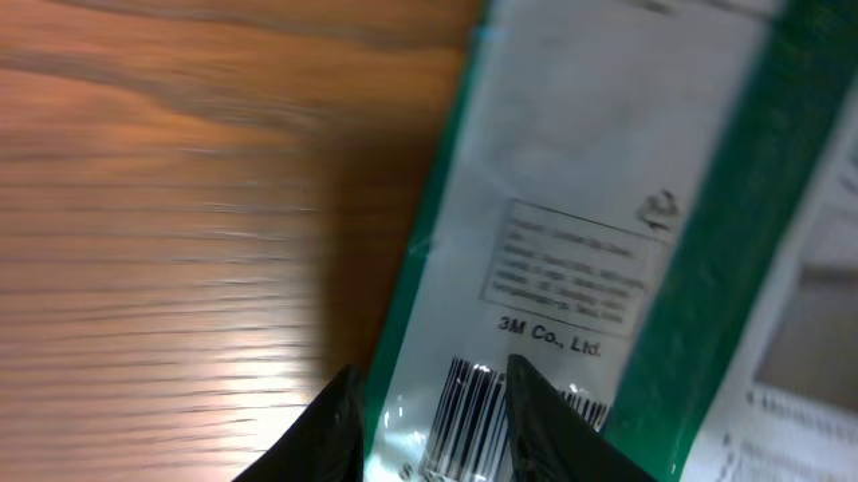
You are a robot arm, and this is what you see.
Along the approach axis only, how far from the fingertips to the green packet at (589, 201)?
I'd say 1.8 centimetres.
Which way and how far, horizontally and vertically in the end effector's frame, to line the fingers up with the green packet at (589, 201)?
You'd move 3.6 centimetres right and 3.9 centimetres up.
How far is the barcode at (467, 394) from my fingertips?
Approximately 1.0 centimetres.
